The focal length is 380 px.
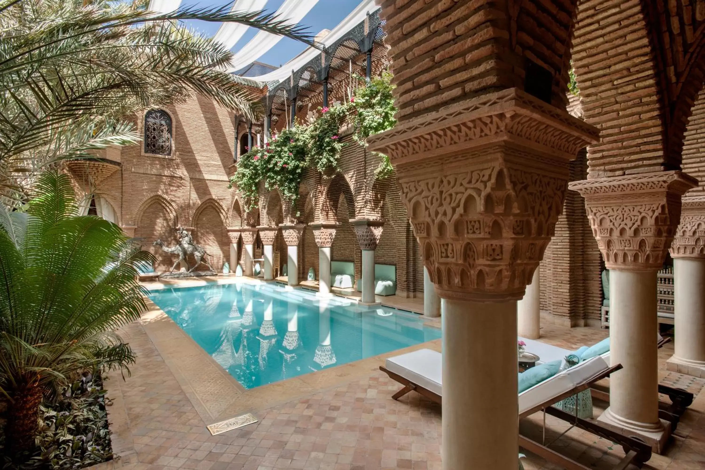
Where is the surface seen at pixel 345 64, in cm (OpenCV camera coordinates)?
(-22, -568, 1258)

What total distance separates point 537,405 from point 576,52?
10.3 ft

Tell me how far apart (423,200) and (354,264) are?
11923 mm

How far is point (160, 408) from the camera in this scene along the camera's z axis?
4008 mm

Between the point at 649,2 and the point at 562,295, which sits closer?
the point at 649,2

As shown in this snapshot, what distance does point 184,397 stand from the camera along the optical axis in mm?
4305

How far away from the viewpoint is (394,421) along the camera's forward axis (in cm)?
374

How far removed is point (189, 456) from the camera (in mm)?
3117

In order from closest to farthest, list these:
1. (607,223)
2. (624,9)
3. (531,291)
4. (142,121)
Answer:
(624,9), (607,223), (531,291), (142,121)

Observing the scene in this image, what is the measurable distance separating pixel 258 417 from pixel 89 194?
2.65 meters

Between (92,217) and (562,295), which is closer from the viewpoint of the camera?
(92,217)

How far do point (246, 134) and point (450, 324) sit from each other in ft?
63.9

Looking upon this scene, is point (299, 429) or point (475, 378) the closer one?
point (475, 378)

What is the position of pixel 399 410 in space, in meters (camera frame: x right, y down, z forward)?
(0.50, 1.85, 3.97)

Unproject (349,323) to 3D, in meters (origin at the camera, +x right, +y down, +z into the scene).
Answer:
(-0.08, 2.11, 8.98)

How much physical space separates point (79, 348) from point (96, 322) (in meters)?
0.24

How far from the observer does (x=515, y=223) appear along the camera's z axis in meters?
1.87

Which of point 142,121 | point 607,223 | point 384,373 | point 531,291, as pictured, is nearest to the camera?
point 607,223

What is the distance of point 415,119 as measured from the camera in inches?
77.3

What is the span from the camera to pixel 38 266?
296 centimetres

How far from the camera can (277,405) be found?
4.09m

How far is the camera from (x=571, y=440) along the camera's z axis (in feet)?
11.3

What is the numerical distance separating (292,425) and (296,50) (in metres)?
13.2
